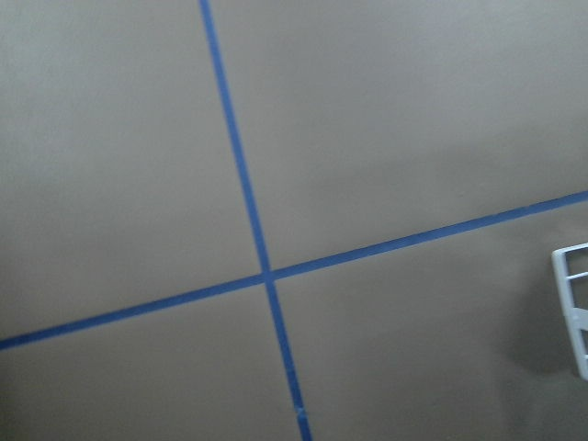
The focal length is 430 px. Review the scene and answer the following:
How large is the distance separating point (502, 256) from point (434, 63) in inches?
8.13

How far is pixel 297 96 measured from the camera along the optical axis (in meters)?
0.433

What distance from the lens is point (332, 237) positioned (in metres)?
0.427

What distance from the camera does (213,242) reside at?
16.78 inches

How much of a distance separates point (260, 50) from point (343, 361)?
1.060 feet

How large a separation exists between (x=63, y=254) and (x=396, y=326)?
338 millimetres

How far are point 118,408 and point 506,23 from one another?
0.549 metres

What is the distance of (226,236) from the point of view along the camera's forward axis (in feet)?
1.400

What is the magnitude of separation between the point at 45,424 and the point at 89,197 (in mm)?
228

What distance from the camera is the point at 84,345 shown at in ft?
1.381

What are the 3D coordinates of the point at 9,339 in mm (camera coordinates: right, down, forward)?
(-282, 115, 421)

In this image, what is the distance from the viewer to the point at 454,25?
0.437 m

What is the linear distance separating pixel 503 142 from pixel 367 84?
14.9cm

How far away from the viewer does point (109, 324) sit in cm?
42.2

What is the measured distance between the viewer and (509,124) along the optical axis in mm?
432

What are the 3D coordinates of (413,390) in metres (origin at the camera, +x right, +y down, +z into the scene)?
(0.117, 0.164, 0.420)

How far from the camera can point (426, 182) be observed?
43.0cm

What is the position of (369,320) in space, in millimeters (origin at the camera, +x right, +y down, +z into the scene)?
(75, 96, 423)
